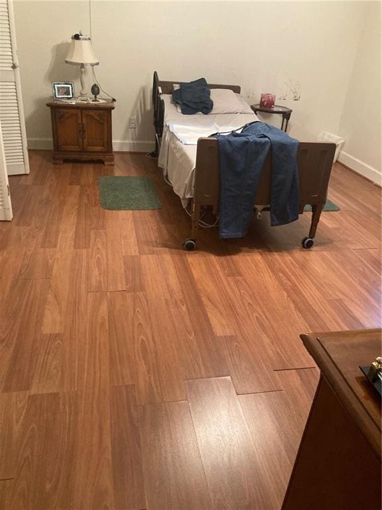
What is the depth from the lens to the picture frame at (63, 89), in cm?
387.3
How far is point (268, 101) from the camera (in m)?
4.285
